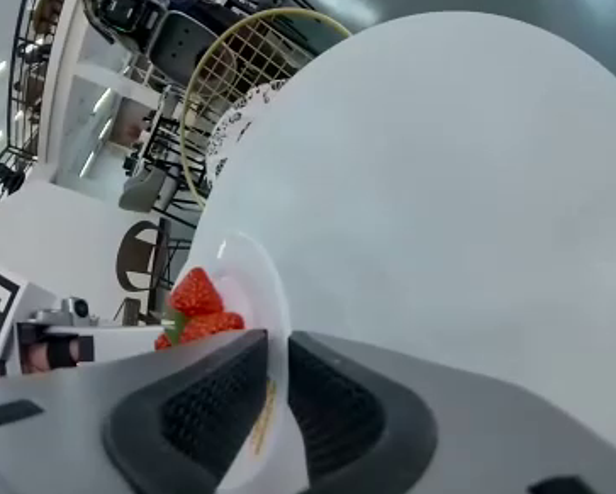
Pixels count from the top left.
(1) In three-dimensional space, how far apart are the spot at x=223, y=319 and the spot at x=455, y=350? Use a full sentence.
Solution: The estimated distance from the spot at x=455, y=350 to the spot at x=223, y=319 is 0.120 meters.
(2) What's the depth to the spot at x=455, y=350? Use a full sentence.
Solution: From the look of it, the spot at x=455, y=350 is 0.103 meters from the camera.
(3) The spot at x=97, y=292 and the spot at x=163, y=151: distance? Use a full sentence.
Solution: The direct distance between the spot at x=97, y=292 and the spot at x=163, y=151 works out to 1.691 meters.
